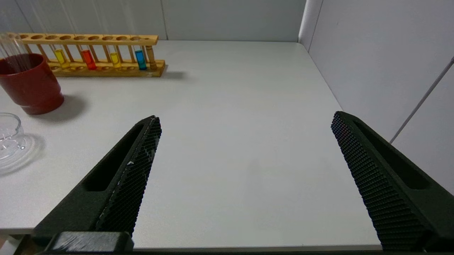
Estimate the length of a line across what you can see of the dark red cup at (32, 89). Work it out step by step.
True size ≈ 10.8 cm
Edges: (14, 56), (44, 112)
Size in the image = sqrt((44 - 14)^2 + (112 - 56)^2) = 64 px
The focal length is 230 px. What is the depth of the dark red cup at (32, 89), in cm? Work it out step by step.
Distance from the camera = focal length * true size / size in the image = 230 * 10.8 / 64 = 38.8 cm
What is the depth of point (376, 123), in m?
0.367
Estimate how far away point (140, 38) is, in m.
0.493
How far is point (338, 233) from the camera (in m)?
0.277
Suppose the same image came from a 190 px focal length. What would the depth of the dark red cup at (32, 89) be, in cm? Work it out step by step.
Distance from the camera = focal length * true size / size in the image = 190 * 10.8 / 64 = 32.1 cm
